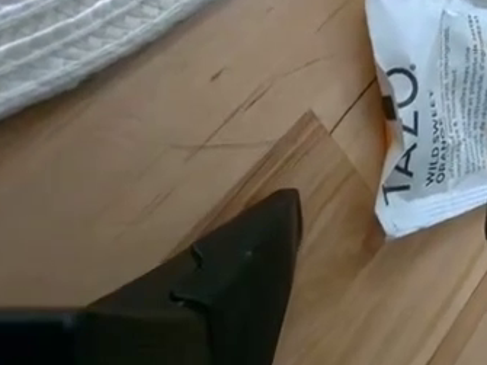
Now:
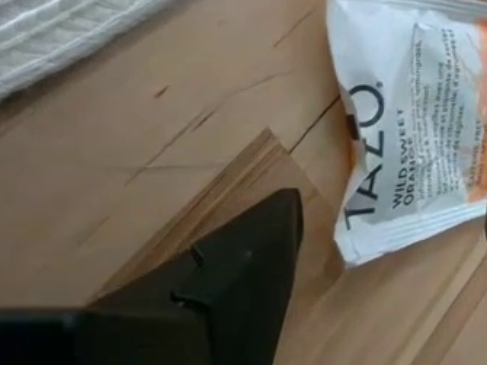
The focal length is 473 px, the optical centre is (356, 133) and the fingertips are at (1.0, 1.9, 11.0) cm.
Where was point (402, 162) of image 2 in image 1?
[434, 141]
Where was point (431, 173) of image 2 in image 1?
[459, 153]
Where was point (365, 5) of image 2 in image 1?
out of view
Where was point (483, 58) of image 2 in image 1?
out of view
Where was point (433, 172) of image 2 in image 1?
[462, 152]
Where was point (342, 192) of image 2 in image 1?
[379, 170]
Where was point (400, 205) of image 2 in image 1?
[433, 183]
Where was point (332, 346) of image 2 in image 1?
[371, 318]
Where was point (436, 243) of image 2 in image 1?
[466, 220]
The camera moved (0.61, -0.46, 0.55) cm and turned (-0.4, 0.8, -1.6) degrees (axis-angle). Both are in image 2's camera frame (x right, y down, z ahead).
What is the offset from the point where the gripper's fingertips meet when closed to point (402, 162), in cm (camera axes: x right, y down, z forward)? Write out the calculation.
Match in image 1: (434, 141)
Lens distortion: small
With the camera's turn undone = (434, 141) rotated by (0.4, -0.8, 1.6) degrees = (427, 140)
Parallax in x = 427 − 402 = 25 px
Pixels from centre = 427 − 356 = 71 px
Depth = (focal length × move right − pixels from centre × move ahead) / parallax = (473 × 0.61 − 71 × 0.55) / 25 = (288.53 − 39.05) / 25 = 249.48 / 25 = 10.0 cm
Right of the camera = (x − centre x) × depth / focal length = (402 − 356) × 10.0 / 473 = 1.0 cm
Down from the camera = (y − centre y) × depth / focal length = (162 − 133) × 10.0 / 473 = 0.6 cm
From the fingertips = (right, down, depth) − fingertips = (1.0, 0.6, 10.0) − (1.0, 1.9, 11.0) = (0.0, -1.3, -1.0) cm
Would the fingertips close on that exact spot? maybe
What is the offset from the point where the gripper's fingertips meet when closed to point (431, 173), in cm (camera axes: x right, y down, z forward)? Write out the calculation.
Match in image 1: (459, 153)
Lens distortion: small
With the camera's turn undone = (459, 153) rotated by (0.4, -0.8, 1.6) degrees = (452, 152)
Parallax in x = 452 − 431 = 21 px
Pixels from centre = 452 − 356 = 96 px
Depth = (focal length × move right − pixels from centre × move ahead) / parallax = (473 × 0.61 − 96 × 0.55) / 21 = (288.53 − 52.8) / 21 = 235.73 / 21 = 11.2 cm
Right of the camera = (x − centre x) × depth / focal length = (431 − 356) × 11.2 / 473 = 1.8 cm
Down from the camera = (y − centre y) × depth / focal length = (173 − 133) × 11.2 / 473 = 0.9 cm
From the fingertips = (right, down, depth) − fingertips = (1.8, 0.9, 11.2) − (1.0, 1.9, 11.0) = (0.8, -1.0, 0.2) cm
Would the fingertips close on that exact spot? maybe
